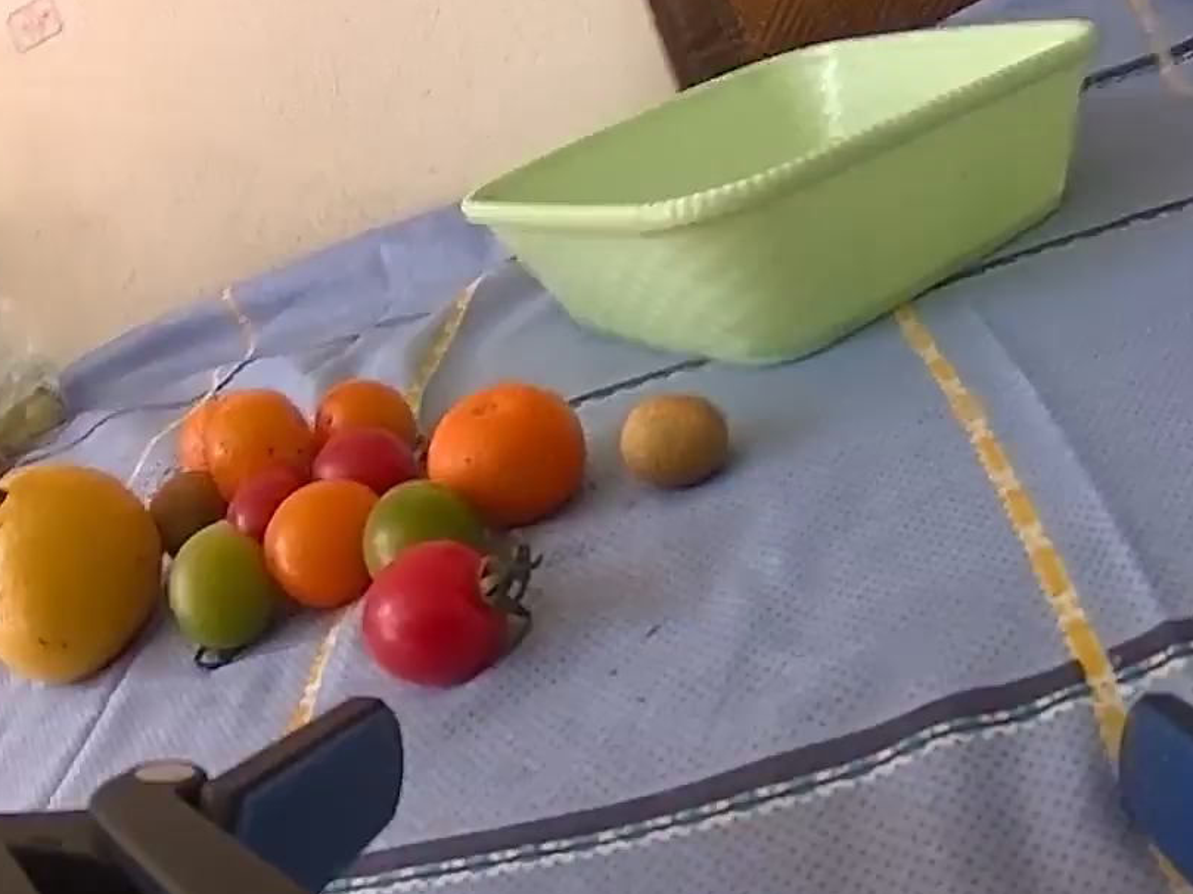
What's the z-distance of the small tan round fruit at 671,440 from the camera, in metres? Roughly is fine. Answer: 0.25 m.
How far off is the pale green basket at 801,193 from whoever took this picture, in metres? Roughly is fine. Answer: 0.26 m.
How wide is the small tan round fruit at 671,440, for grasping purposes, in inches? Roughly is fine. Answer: My estimate is 1 in.
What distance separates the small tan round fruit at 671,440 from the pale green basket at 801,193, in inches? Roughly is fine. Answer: That's roughly 3 in.
